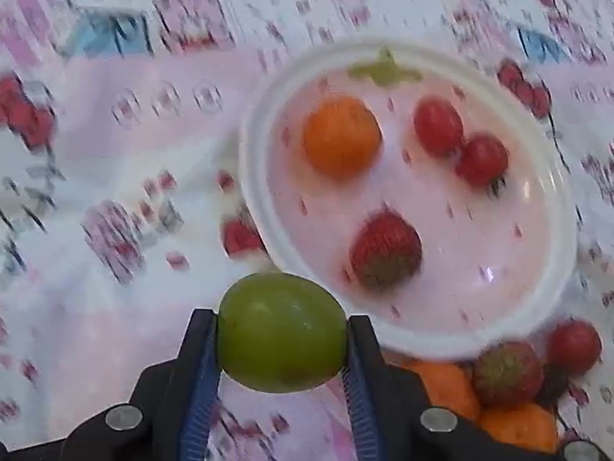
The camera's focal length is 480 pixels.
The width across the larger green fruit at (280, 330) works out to 1.2 inches.
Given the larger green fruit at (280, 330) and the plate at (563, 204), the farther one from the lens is the plate.
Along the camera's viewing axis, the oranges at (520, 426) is 6.7 inches out.
